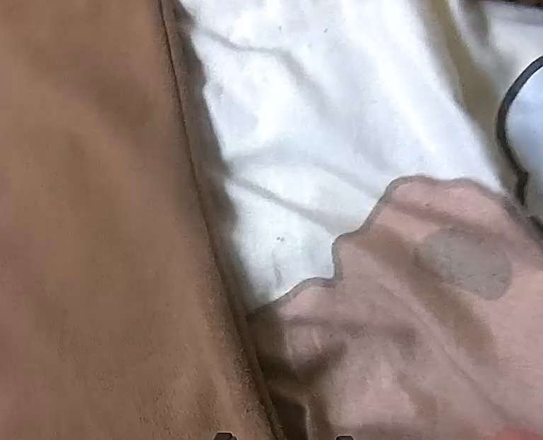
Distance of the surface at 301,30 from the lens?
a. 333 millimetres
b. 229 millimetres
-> b
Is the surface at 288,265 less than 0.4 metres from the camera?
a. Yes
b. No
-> a
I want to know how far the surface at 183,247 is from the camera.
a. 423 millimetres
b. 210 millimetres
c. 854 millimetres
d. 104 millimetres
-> b
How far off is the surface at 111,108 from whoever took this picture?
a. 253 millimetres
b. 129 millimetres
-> a
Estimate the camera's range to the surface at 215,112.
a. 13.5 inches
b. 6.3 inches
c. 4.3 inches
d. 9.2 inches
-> d
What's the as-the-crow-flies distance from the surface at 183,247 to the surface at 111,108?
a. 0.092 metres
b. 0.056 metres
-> a
